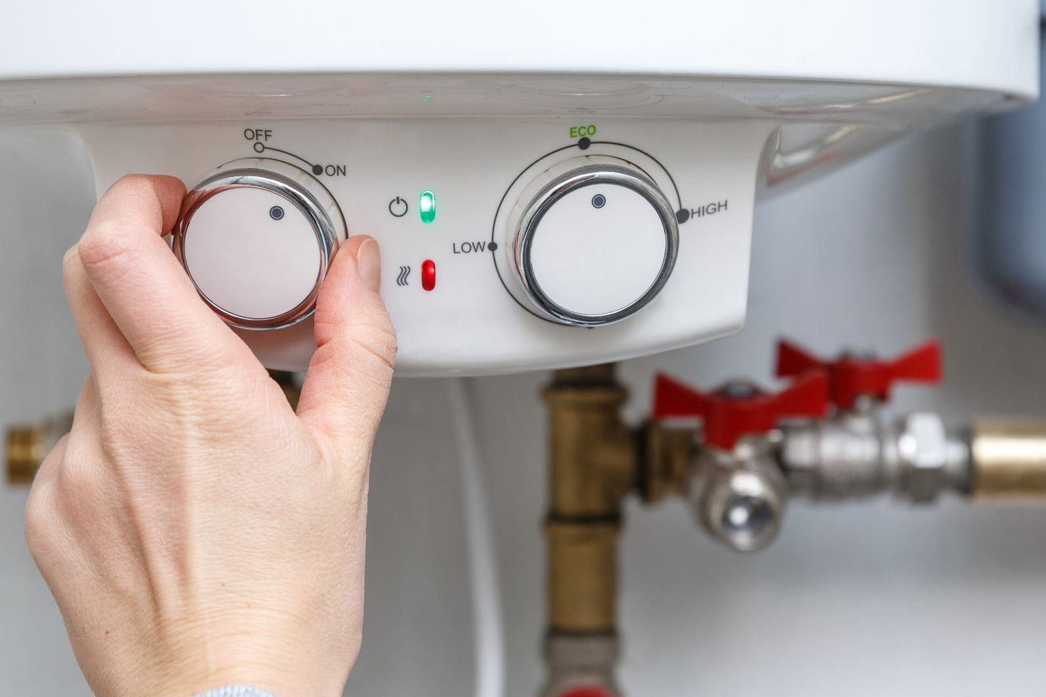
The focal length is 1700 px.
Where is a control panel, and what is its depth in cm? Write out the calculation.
Position in the image: (467, 228)
Opposite edges: (102, 191), (745, 247)
Apparent span = sqrt((745 - 102)**2 + (247 - 191)**2) = 645 px
Actual span ~ 19.2 cm
Depth = focal length * actual span / apparent span = 1700 * 19.2 / 645 = 50.6 cm
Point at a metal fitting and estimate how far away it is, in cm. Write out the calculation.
Position in the image: (874, 457)
Opposite edges: (778, 456), (968, 459)
Apparent span = sqrt((968 - 778)**2 + (459 - 456)**2) = 190 px
Actual span ~ 7.8 cm
Depth = focal length * actual span / apparent span = 1700 * 7.8 / 190 = 69.8 cm
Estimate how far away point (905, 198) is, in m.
0.773
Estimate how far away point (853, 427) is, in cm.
69.8
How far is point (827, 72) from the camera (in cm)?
46.5
